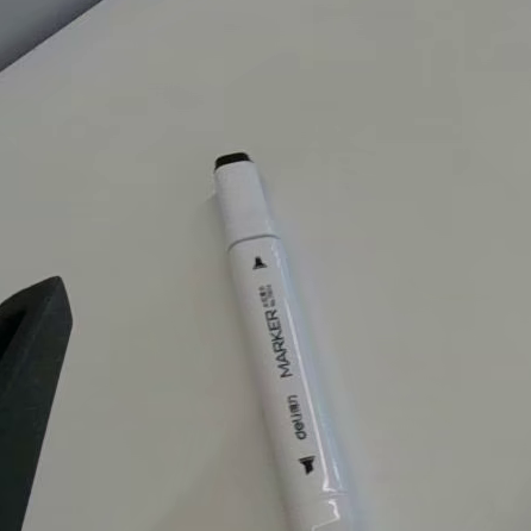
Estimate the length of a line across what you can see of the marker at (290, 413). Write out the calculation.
Physical span ≈ 1.5 cm
Edges: (265, 420), (323, 405)
Apparent span = sqrt((323 - 265)^2 + (420 - 405)^2) = 60 px
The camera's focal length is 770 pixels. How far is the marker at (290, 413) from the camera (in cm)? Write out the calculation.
Depth = focal length * physical span / apparent span = 770 * 1.5 / 60 = 19.2 cm
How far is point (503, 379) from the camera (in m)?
0.209
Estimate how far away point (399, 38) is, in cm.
29.0
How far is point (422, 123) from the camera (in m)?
0.264
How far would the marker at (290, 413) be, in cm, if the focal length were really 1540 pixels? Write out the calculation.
Depth = focal length * physical span / apparent span = 1540 * 1.5 / 60 = 38.5 cm
